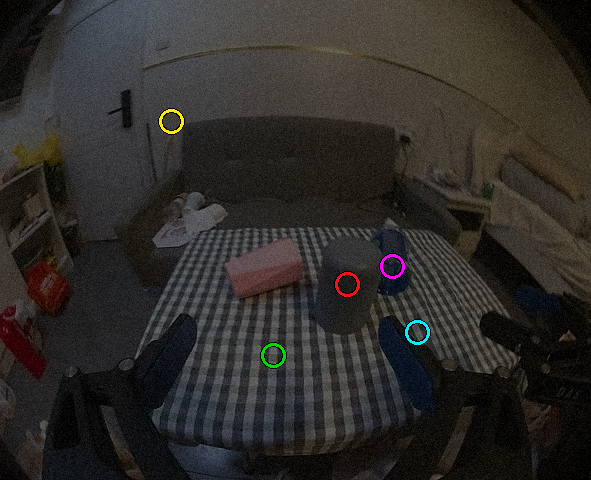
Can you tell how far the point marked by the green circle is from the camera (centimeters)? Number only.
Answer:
23.3
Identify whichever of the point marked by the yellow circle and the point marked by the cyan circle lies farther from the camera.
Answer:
point marked by the yellow circle
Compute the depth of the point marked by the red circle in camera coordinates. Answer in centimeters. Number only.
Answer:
21.8
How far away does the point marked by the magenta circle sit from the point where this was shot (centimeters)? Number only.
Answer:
28.3
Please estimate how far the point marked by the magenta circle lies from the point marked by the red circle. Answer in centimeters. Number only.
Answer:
10.5
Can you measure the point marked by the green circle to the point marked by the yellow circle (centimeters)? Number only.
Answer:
132.7
